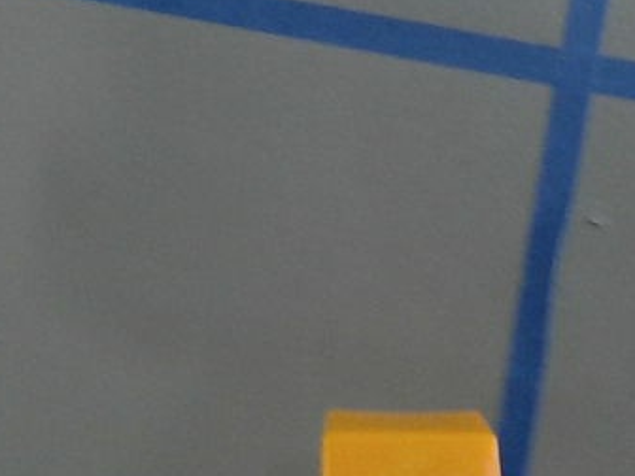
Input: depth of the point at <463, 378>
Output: Roughly 23.1 cm.
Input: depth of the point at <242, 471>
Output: Roughly 23.4 cm.
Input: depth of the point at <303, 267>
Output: Roughly 23.2 cm.
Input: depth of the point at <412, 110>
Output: Roughly 22.9 cm.
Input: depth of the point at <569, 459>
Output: Roughly 23.0 cm.
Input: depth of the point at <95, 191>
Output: Roughly 23.4 cm.
